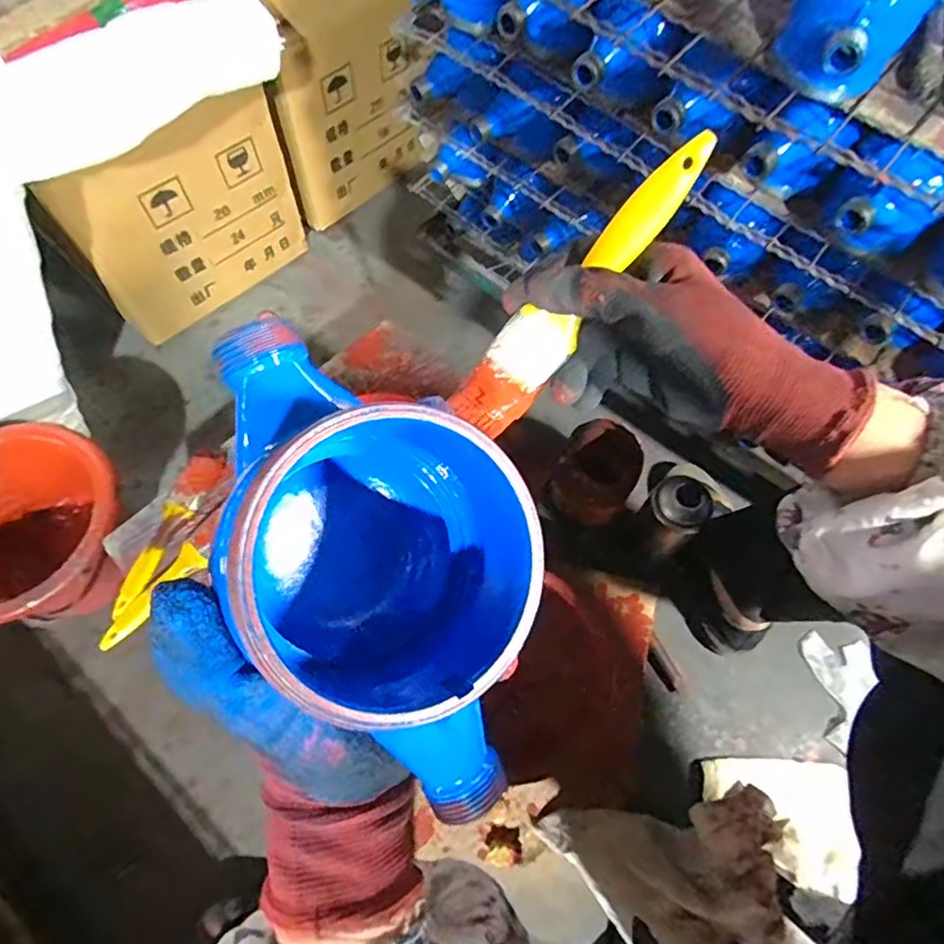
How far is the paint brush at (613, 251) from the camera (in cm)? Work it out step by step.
Edge pixels: (706, 129), (475, 427)
True span across the line of sight ≈ 19.3 cm
Span in pixels = √((706 − 475)² + (427 − 129)²) = 377 px
Focal length ≈ 600 px
Depth = focal length × true span ÷ span in pixels = 600 × 19.3 ÷ 377 = 30.7 cm
